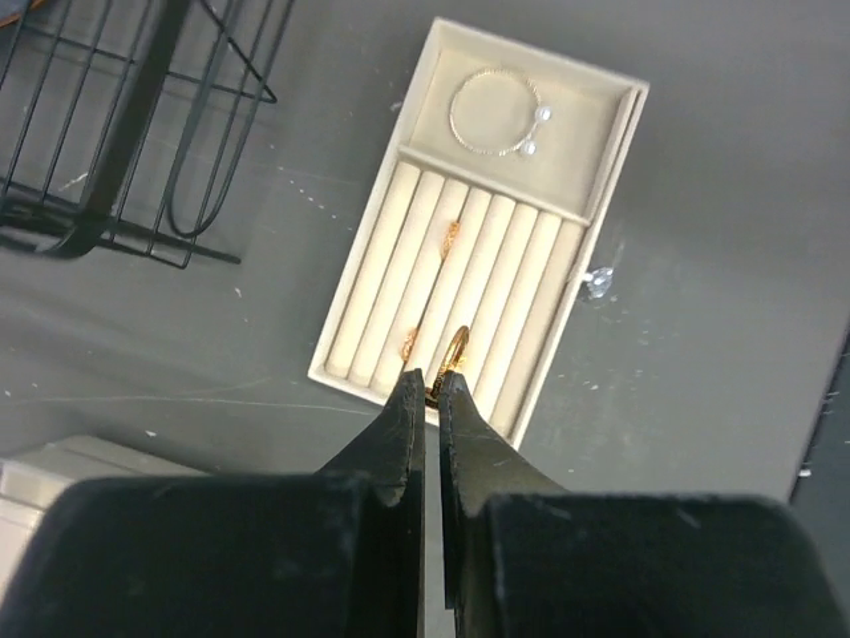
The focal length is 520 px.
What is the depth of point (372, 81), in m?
0.338
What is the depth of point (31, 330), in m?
0.354
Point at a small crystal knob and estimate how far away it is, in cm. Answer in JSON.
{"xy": [598, 279], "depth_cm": 31.4}
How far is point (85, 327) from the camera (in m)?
0.351
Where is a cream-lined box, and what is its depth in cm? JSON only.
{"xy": [509, 146], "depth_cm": 32.7}
